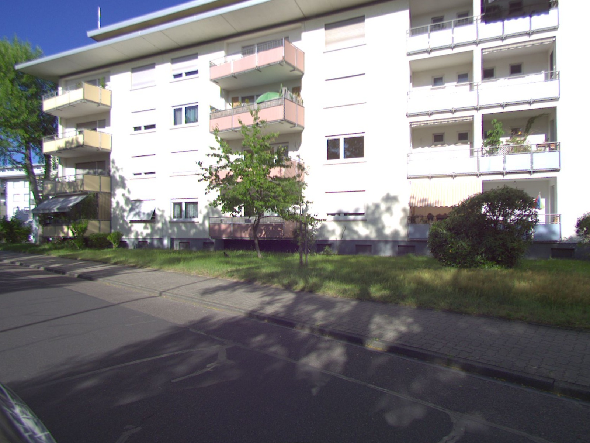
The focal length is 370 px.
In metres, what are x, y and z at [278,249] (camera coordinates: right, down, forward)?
(-0.87, 1.43, 19.67)

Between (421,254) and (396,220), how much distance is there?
1831mm

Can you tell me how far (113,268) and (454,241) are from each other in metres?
12.2

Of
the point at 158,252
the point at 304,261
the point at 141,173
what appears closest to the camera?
the point at 304,261

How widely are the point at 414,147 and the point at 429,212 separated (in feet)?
10.6

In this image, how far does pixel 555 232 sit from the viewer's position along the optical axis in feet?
46.6

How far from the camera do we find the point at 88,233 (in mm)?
23116

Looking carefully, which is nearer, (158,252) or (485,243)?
(485,243)

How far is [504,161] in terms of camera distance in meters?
15.0

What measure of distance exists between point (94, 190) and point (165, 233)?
5525 mm

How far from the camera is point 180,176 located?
21.9 m

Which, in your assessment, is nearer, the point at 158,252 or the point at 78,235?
the point at 158,252

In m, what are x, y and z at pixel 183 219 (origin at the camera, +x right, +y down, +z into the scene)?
(-6.61, -0.14, 22.02)

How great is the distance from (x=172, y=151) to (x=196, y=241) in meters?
5.56

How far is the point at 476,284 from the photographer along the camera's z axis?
7.09 metres

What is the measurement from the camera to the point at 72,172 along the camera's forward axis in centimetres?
2637

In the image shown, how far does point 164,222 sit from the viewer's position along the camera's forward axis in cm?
2242

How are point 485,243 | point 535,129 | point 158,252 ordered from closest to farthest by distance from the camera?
point 485,243 → point 535,129 → point 158,252

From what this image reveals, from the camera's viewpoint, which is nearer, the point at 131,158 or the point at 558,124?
the point at 558,124

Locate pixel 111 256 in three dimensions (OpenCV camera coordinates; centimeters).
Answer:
(-887, 165, 1806)

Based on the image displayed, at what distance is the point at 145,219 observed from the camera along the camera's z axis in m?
22.6

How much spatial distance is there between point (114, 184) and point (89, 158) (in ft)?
11.1

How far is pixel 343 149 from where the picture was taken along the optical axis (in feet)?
73.2
